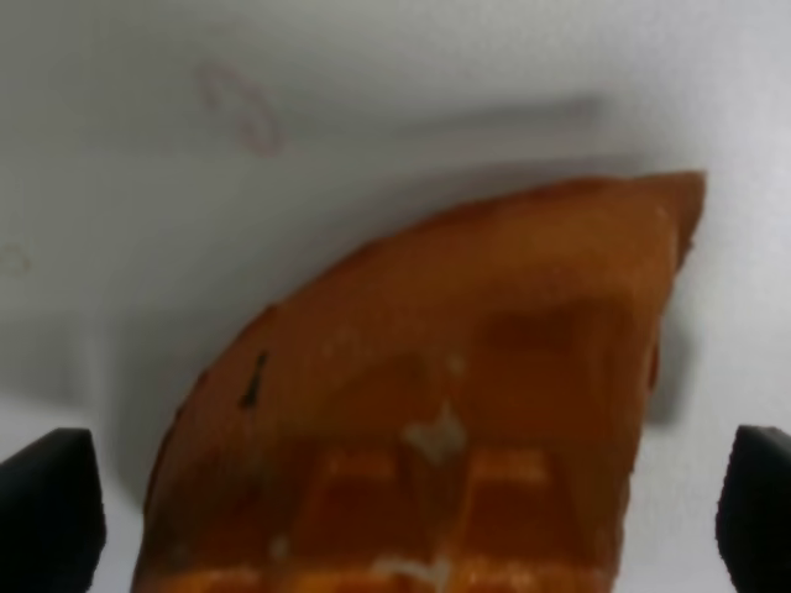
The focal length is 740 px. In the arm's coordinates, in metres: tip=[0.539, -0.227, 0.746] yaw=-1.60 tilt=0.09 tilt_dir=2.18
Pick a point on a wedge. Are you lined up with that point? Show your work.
Wedge: at (445, 409)
Spot straight below the gripper: (421, 492)
Error right in the image ≈ 0.003 m
Error up in the image ≈ 0.024 m
Image right, in the arm's axes = (cos(yaw), sin(yaw)) = (cos(-1.60), sin(-1.60)) = (-0.029, -1.000)
Image up, in the arm's axes = (-sin(yaw), cos(yaw)) = (1.000, -0.029)
Move = error right × image right + error up × image up = 0.003 × (-0.029, -1.000) + 0.024 × (1.000, -0.029) = (0.024, -0.004) m
Target = tip + move = (0.539, -0.227) + (0.024, -0.004) = (0.563, -0.231) m
Length of the move = √(0.024² + (-0.004)²) = 0.024 m
Lined up (within 0.02 m)? 0.024 ≥ 0.02, so no
